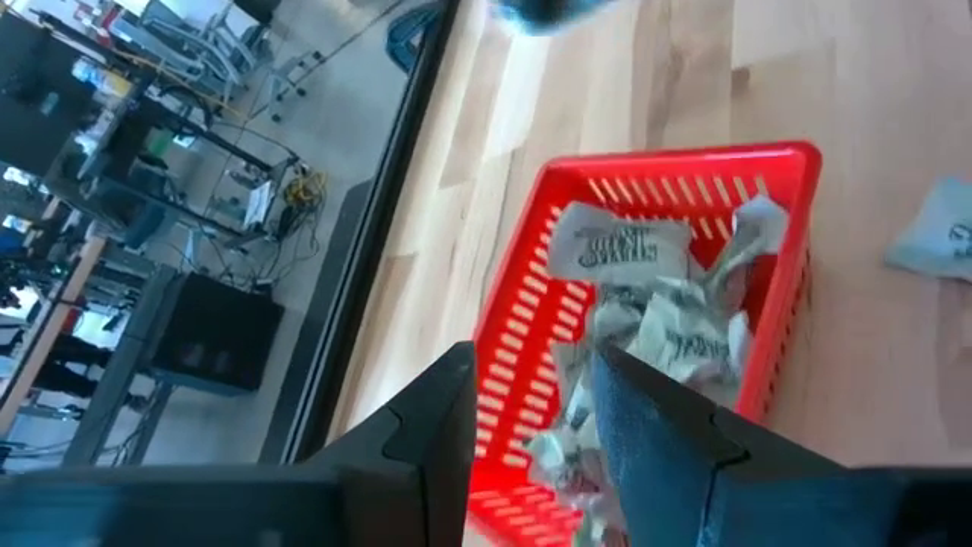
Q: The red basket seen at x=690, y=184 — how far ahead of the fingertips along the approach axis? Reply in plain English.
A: The gripper's remaining advance to be level with the red basket seen at x=690, y=184 is 8.9 cm.
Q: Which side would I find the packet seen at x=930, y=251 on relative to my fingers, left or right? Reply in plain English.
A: In this image, the packet seen at x=930, y=251 sits on the gripper's right.
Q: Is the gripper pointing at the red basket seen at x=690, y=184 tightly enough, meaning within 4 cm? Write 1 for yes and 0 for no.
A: 0
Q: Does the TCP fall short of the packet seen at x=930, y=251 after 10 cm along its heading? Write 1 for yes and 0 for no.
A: 0
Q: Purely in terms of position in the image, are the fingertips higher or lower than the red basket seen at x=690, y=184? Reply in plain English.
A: The fingertips are lower in the image.
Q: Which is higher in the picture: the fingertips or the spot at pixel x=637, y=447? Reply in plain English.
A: In the picture, the fingertips appear higher than the spot at pixel x=637, y=447.
